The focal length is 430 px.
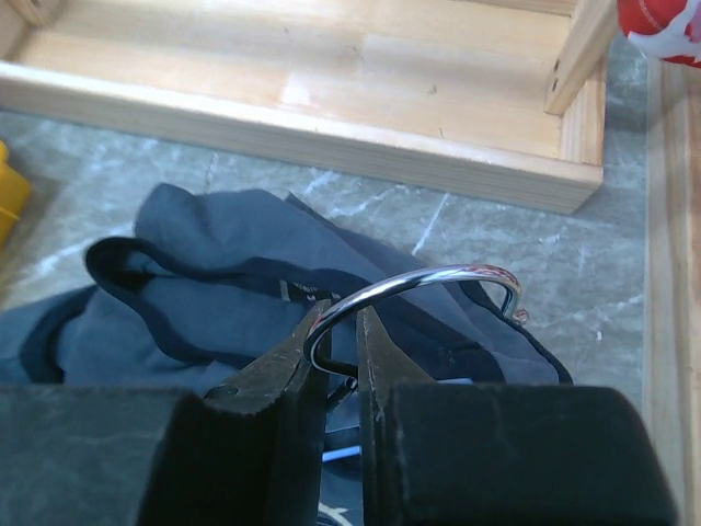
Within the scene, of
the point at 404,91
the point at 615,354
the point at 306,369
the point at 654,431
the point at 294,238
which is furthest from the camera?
the point at 404,91

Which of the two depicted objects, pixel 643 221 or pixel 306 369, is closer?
pixel 306 369

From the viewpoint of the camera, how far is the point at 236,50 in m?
0.424

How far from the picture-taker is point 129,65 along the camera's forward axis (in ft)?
1.383

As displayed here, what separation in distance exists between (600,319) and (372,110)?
0.262 metres

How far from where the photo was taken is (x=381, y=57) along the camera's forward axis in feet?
1.367

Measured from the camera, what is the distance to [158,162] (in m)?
0.388

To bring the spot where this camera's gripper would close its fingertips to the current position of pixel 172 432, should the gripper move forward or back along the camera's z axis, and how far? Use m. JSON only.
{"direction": "back", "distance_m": 0.114}

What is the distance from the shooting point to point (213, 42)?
16.88 inches

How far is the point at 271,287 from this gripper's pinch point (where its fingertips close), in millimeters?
149

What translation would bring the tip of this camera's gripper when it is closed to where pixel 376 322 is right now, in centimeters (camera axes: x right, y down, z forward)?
(1.0, -0.1, -2.6)

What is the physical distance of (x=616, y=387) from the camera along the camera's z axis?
31.6cm

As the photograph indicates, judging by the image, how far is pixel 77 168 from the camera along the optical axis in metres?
0.387

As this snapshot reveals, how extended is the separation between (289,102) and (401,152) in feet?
0.442

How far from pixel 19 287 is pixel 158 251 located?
0.148 m

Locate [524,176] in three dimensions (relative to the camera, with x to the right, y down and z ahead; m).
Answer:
(0.126, -0.064, 0.327)

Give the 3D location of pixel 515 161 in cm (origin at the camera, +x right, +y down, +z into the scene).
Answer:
(11.7, -7.4, 32.2)

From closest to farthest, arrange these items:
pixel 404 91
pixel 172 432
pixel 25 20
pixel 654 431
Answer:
pixel 172 432
pixel 654 431
pixel 404 91
pixel 25 20

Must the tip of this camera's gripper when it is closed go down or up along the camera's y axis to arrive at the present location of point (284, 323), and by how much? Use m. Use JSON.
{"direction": "down", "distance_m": 0.023}

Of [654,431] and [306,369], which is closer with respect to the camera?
[306,369]

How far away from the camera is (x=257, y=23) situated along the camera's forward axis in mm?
436

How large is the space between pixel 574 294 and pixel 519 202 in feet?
0.283

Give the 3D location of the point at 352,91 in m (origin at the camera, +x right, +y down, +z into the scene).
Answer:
(-0.006, -0.159, 0.404)

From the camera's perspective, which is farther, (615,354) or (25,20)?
(25,20)

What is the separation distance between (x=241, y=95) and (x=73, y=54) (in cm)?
18.3

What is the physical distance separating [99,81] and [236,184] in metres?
0.137

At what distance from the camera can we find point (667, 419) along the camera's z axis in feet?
0.931
